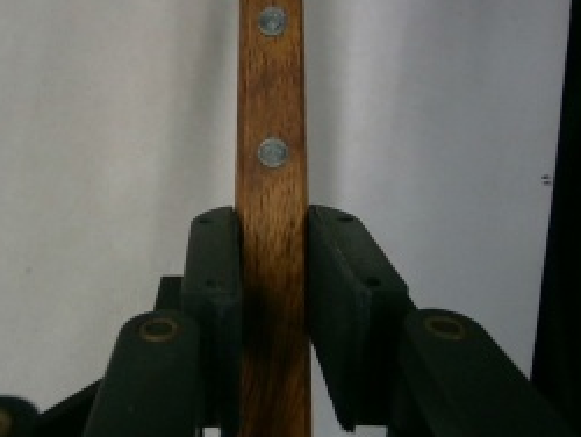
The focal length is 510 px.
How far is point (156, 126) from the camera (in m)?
0.150
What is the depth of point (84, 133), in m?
0.151
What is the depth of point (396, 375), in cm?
6.8
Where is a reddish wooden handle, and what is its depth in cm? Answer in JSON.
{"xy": [273, 191], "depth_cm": 9.0}
